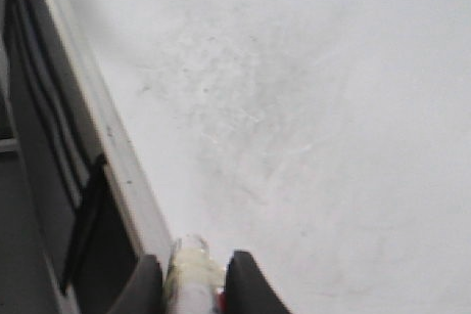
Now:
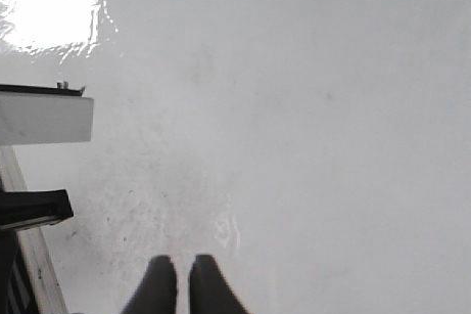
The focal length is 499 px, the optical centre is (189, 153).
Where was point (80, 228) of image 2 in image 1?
[152, 83]
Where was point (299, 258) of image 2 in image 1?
[435, 95]
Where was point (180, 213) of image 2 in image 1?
[274, 57]
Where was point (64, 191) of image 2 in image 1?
moved
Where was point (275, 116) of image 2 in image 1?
out of view
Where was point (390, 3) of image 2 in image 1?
out of view
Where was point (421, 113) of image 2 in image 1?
out of view
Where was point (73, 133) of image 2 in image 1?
moved
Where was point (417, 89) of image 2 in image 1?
out of view
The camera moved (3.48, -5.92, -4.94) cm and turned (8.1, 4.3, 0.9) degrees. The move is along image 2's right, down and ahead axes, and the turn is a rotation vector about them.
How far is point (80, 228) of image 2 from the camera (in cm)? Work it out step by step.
Same point in image 1: (152, 83)
Lens distortion: small
Corrected for the turn = (152, 83) rotated by (-8.1, -4.3, -0.9) degrees = (114, 155)
Parallax in y = 155 - 228 = -73 px
Pixels from centre = 155 - 153 = 2 px
Depth = (focal length · move down - pixels from centre · move ahead) / parallax = (499 · (-5.92) - 2 · (-4.94)) / (-73) = (-2954.08 - (-9.88)) / (-73) = -2944.2 / (-73) = 40.3 cm
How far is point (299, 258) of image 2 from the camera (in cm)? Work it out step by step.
Same point in image 1: (435, 95)
Lens distortion: small
Corrected for the turn = (435, 95) rotated by (-8.1, -4.3, -0.9) degrees = (388, 163)
Parallax in y = 163 - 258 = -95 px
Pixels from centre = 163 - 153 = 10 px
Depth = (focal length · move down - pixels from centre · move ahead) / parallax = (499 · (-5.92) - 10 · (-4.94)) / (-95) = (-2954.08 - (-49.4)) / (-95) = -2904.68 / (-95) = 30.6 cm
